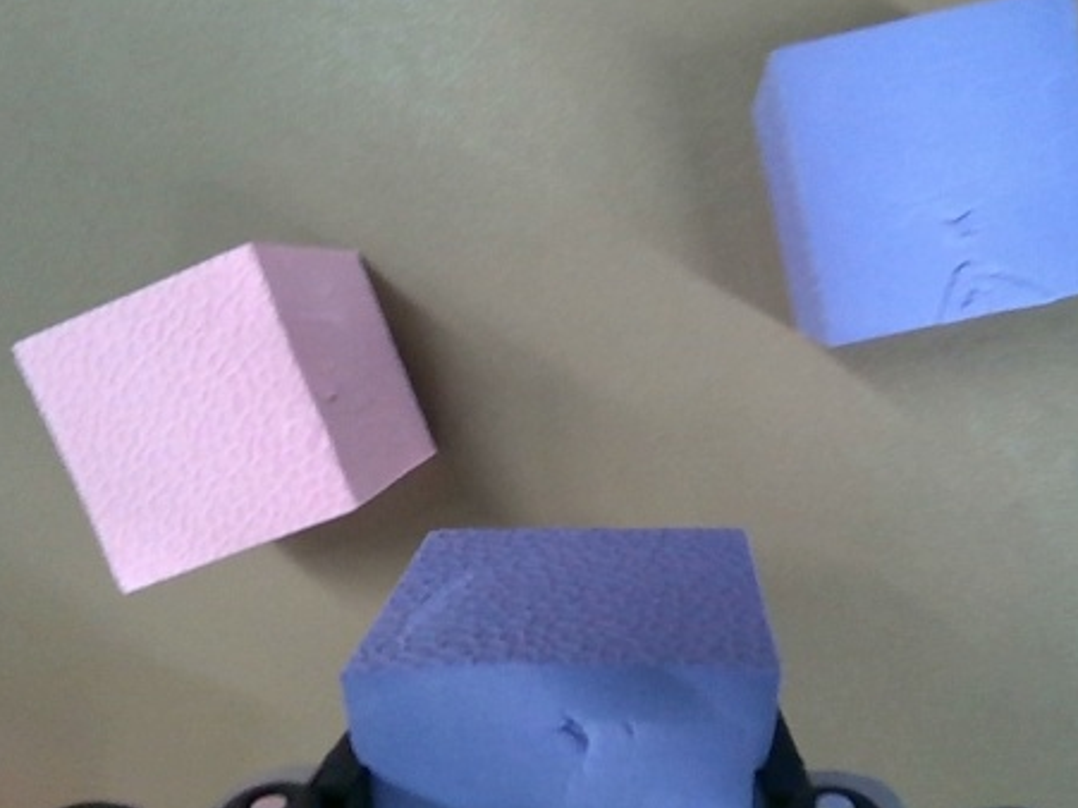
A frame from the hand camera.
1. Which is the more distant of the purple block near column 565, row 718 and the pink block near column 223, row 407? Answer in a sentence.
Of the purple block near column 565, row 718 and the pink block near column 223, row 407, the more remote from the camera is the pink block.
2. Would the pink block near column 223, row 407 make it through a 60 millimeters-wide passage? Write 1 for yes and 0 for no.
0
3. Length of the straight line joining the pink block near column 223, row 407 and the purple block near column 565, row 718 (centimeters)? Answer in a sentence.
The Euclidean distance from the pink block near column 223, row 407 to the purple block near column 565, row 718 measures 11.7 centimeters.
